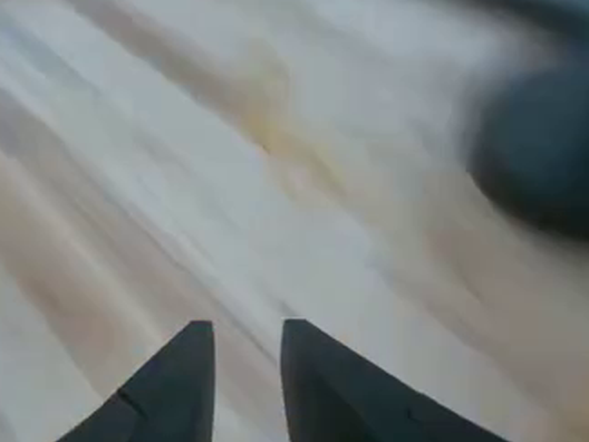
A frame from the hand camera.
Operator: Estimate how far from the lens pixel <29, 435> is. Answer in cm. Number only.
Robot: 26.6
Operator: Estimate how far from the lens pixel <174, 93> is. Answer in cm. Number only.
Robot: 43.2
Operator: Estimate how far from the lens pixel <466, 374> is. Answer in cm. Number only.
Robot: 29.7
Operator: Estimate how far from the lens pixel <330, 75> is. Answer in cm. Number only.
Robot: 44.3
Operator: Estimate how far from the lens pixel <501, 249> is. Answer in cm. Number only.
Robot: 34.5
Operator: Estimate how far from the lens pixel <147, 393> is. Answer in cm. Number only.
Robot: 7.1
